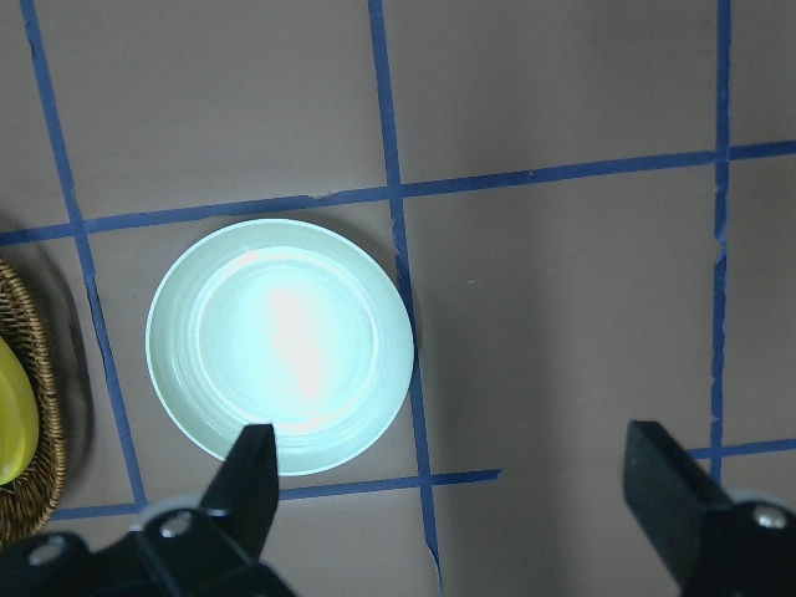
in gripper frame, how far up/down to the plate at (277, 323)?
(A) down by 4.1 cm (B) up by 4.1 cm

A

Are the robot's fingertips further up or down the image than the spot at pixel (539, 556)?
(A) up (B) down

A

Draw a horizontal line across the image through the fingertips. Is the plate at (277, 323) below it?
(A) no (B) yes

A

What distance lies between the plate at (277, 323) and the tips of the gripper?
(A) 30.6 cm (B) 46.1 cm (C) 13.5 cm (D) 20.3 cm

A

